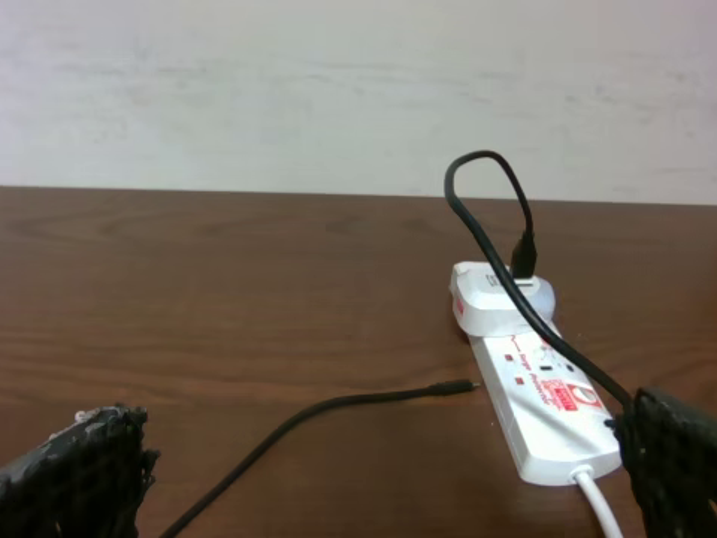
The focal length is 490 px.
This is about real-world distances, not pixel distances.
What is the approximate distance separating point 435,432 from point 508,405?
4.8 cm

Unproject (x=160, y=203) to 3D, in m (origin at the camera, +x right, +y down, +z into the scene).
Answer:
(-0.230, -0.076, 0.569)

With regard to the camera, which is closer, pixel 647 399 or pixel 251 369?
pixel 647 399

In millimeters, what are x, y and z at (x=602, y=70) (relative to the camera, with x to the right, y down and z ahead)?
(281, -228, 546)

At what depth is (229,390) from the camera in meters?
0.326

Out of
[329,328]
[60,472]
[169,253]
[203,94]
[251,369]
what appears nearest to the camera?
[60,472]

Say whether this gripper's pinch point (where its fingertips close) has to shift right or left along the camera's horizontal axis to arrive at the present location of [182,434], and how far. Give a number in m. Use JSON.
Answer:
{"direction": "left", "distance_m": 0.108}

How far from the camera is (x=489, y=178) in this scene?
0.615 meters

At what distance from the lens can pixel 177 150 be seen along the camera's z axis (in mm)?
576

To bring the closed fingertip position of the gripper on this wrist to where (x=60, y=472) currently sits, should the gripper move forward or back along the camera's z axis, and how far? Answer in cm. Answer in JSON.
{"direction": "back", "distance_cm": 2.2}

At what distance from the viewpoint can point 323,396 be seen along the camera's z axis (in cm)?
32.4

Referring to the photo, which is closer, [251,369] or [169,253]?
[251,369]

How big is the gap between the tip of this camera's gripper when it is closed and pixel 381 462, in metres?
0.202

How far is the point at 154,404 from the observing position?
314mm

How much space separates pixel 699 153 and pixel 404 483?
0.585 metres

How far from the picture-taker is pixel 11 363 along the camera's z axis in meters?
0.340

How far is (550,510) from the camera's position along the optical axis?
0.846ft

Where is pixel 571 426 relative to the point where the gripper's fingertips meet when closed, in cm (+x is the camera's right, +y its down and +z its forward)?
(12.1, 5.6, 18.0)

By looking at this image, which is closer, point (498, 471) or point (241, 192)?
point (498, 471)

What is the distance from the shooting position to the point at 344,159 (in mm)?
588

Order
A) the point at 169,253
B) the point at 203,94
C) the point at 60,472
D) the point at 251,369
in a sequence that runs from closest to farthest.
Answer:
the point at 60,472 < the point at 251,369 < the point at 169,253 < the point at 203,94

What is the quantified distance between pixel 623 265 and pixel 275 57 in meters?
0.429

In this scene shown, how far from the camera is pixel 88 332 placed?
0.371 metres

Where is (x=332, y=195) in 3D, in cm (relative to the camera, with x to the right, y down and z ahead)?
(-3.2, -9.3, 61.2)

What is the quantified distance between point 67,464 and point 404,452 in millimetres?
239

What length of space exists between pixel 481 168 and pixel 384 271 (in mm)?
235

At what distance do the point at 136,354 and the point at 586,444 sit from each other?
302mm
